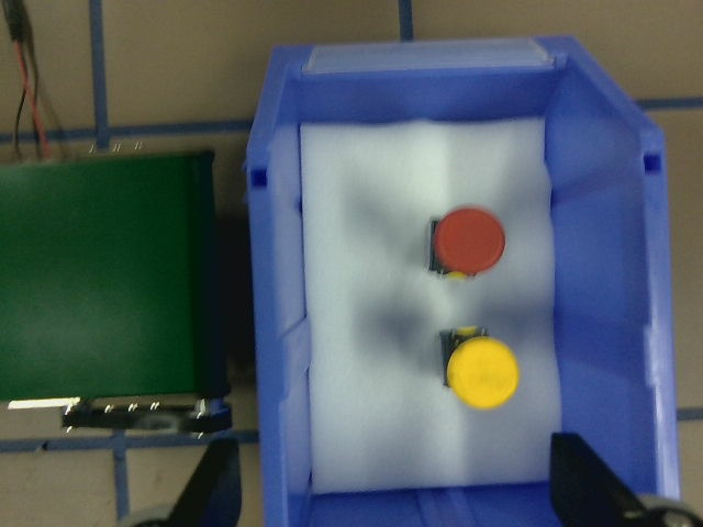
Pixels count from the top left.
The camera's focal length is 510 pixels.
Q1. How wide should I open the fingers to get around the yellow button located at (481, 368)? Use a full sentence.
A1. The yellow button located at (481, 368) is approximately 1.5in in width.

